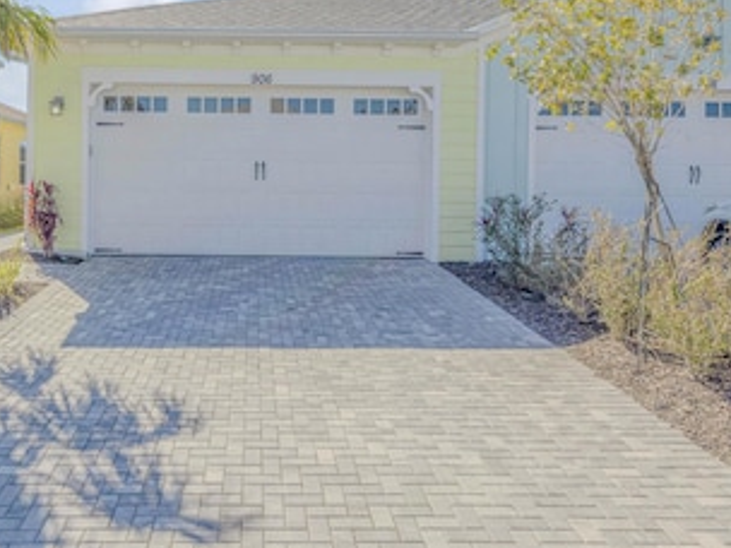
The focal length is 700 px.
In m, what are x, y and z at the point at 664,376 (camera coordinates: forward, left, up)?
(5.70, -2.14, -0.71)

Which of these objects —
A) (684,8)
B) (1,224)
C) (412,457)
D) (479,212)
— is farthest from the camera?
(1,224)

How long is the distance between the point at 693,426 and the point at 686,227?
7075mm

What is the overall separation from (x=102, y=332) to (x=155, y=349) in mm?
792

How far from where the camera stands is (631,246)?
23.1ft

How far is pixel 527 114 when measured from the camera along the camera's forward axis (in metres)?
10.5

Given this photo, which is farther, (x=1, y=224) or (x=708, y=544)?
(x=1, y=224)

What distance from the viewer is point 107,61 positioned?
31.3ft

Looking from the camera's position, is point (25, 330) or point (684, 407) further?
point (25, 330)

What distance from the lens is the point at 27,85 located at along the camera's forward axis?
9.37m

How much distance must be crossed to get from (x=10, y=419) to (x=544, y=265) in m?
6.12

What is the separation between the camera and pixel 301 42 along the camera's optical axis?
32.1ft

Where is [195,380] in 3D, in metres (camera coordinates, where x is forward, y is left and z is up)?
(5.14, 1.26, -0.77)

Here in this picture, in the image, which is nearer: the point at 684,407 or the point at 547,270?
the point at 684,407

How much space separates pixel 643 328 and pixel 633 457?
2.00m

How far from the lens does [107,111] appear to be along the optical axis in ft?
32.4

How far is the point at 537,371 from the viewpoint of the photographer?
5862 mm

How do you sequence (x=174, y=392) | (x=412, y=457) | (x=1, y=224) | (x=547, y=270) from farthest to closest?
1. (x=1, y=224)
2. (x=547, y=270)
3. (x=174, y=392)
4. (x=412, y=457)

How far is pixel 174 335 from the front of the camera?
20.6ft

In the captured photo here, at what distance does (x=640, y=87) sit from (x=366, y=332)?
3.09m

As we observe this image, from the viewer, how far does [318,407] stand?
4786 millimetres

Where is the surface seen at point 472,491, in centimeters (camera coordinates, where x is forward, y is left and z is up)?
(377, -50, -106)

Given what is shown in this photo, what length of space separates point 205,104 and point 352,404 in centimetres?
659
